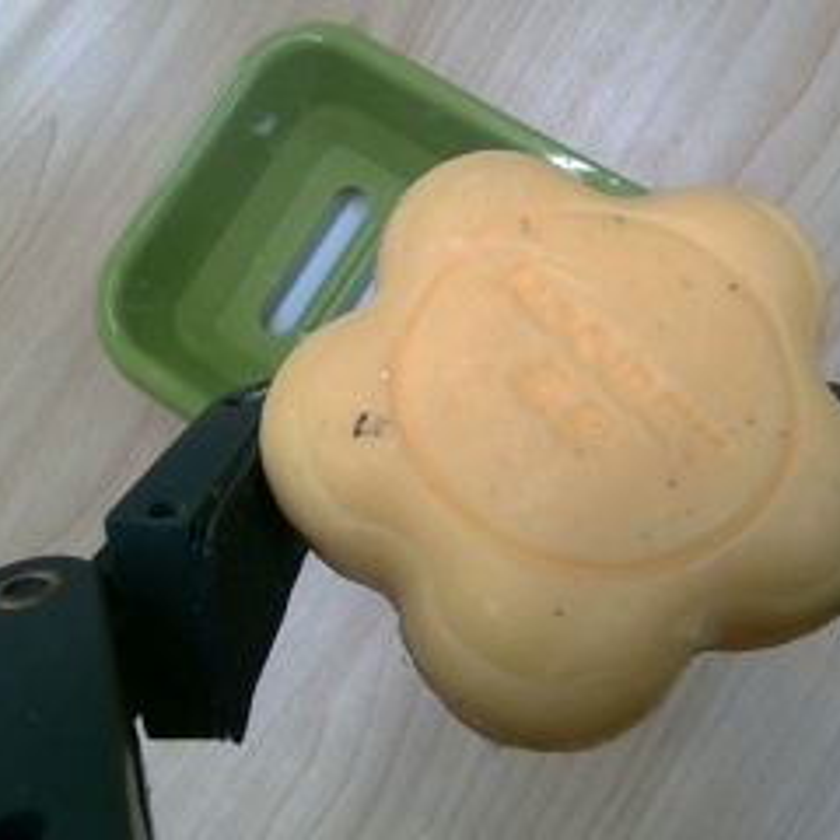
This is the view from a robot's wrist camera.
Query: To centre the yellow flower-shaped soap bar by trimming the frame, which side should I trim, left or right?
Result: left
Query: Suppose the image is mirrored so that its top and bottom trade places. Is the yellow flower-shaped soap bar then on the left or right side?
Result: right
